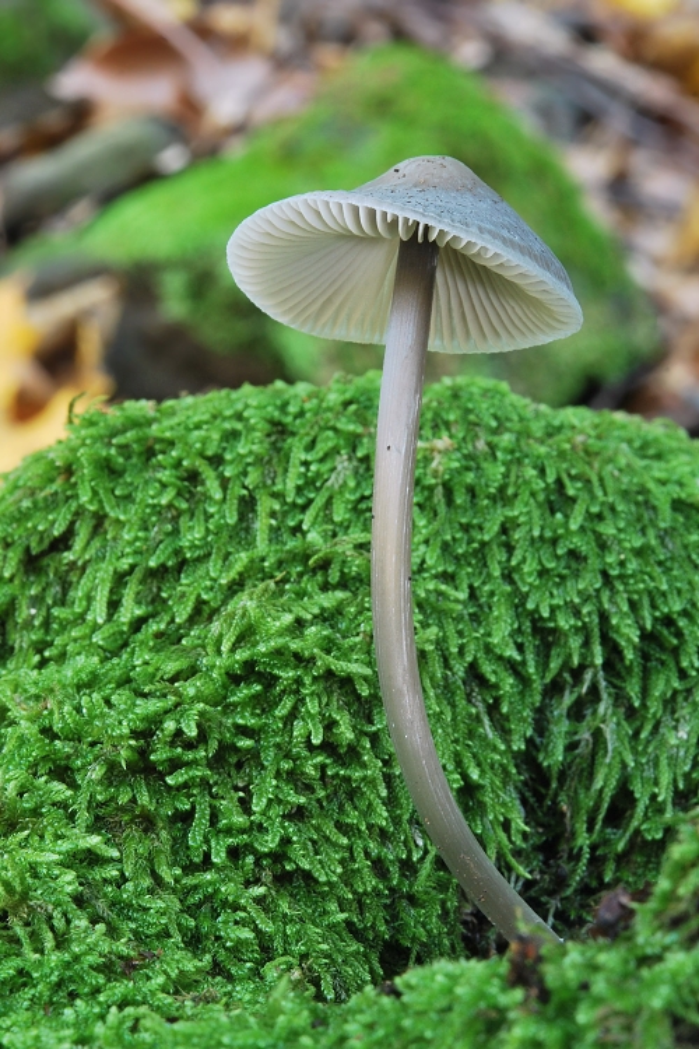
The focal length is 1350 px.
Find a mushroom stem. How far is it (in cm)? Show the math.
Position in the image: (400, 600)
Endpoints: (400, 242), (506, 936)
Span in pixels = sqrt((506 - 400)**2 + (936 - 242)**2) = 702 px
True span ~ 7.0 cm
Depth = focal length * true span / span in pixels = 1350 * 7.0 / 702 = 13.5 cm
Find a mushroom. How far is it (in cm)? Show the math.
Position in the image: (413, 302)
Endpoints: (396, 168), (508, 935)
Span in pixels = sqrt((508 - 396)**2 + (935 - 168)**2) = 775 px
True span ~ 7.8 cm
Depth = focal length * true span / span in pixels = 1350 * 7.8 / 775 = 13.6 cm
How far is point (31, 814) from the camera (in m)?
0.13
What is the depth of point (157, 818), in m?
0.14
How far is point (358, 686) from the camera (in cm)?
14.8
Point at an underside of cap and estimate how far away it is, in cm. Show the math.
Position in the image: (359, 258)
Endpoints: (231, 244), (569, 283)
Span in pixels = sqrt((569 - 231)**2 + (283 - 244)**2) = 340 px
True span ~ 3.7 cm
Depth = focal length * true span / span in pixels = 1350 * 3.7 / 340 = 14.7 cm
